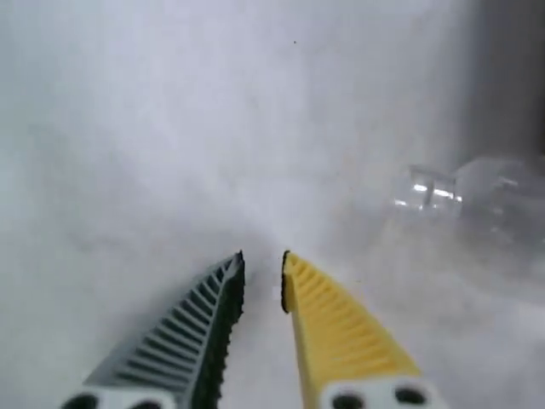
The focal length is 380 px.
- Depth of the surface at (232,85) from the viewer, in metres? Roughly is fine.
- approximately 0.14 metres
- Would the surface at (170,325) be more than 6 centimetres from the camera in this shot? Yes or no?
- yes
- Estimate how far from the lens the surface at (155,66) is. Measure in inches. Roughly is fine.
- approximately 6 inches
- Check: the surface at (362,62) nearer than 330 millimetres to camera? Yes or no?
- yes
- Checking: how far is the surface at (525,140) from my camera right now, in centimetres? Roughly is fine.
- approximately 14 centimetres
